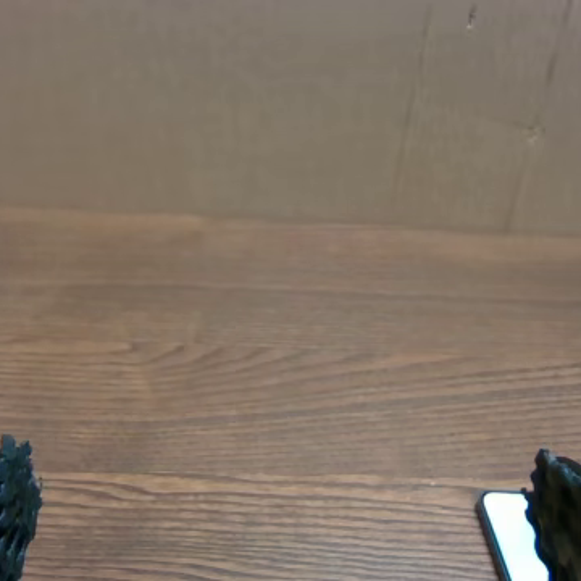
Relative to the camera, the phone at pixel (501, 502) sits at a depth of 28.7 centimetres.
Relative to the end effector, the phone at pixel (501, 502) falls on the right.
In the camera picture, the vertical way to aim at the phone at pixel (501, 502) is down.
